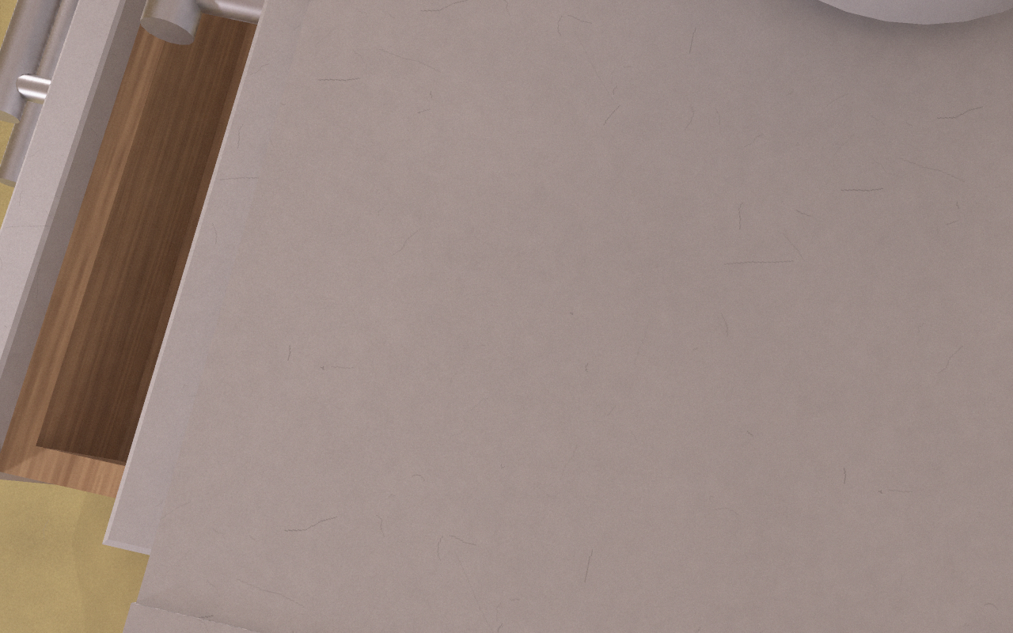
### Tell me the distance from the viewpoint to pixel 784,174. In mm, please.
151 mm.

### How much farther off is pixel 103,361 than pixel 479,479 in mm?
135 mm.

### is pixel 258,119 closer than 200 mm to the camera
Yes.

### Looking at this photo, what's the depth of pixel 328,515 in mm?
139 mm.

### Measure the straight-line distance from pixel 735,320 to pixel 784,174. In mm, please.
24 mm.

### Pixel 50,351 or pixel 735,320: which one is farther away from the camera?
Pixel 50,351.

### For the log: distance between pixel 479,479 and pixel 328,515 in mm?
22 mm.

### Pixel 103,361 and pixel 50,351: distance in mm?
24 mm.

